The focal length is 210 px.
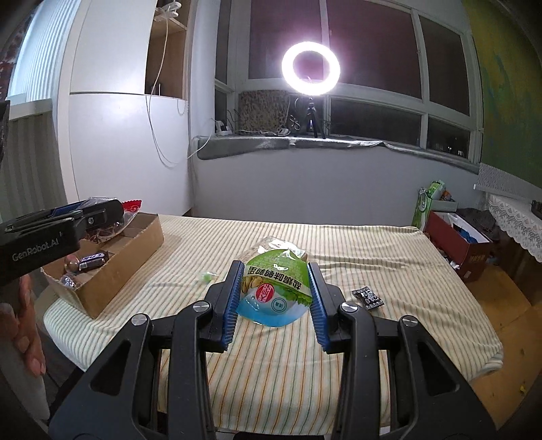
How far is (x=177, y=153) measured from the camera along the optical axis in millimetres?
787

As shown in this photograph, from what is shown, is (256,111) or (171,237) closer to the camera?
(171,237)

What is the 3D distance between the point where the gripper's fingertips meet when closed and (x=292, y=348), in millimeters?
137

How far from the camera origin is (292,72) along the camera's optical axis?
75.7cm

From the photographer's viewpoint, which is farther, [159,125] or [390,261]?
[159,125]

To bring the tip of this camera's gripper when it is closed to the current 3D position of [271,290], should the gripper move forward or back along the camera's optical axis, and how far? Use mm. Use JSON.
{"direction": "back", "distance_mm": 33}

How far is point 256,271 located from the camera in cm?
10.3

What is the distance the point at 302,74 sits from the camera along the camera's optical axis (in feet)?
2.538

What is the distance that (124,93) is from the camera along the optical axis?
0.421 metres

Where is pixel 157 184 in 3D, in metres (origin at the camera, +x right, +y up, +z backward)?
(-0.417, 0.107, -0.678)

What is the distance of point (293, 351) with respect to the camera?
0.643 feet

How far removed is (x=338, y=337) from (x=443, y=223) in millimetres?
866

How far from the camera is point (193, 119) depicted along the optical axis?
0.859 metres

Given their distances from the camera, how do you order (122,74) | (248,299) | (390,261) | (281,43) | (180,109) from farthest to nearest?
(281,43)
(180,109)
(122,74)
(390,261)
(248,299)

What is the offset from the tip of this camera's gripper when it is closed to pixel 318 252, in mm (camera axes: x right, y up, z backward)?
(88, -36, -255)

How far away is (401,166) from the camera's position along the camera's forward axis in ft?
2.560

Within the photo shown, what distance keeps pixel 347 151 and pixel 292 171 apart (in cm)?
24.8

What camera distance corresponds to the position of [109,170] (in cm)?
43.5

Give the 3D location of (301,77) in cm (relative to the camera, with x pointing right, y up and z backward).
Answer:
(13.3, 60.8, -77.6)

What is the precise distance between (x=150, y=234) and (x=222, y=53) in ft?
4.965

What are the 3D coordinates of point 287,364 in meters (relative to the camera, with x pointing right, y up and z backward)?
(0.017, -0.159, -0.180)

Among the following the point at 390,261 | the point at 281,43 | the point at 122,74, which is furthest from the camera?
the point at 281,43

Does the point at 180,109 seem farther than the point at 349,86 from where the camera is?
No

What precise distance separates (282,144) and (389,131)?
1.123m

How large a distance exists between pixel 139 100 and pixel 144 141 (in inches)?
5.69

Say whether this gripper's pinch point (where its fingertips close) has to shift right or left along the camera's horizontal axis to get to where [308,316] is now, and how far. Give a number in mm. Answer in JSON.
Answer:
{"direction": "right", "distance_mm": 46}

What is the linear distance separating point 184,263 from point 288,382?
0.881ft
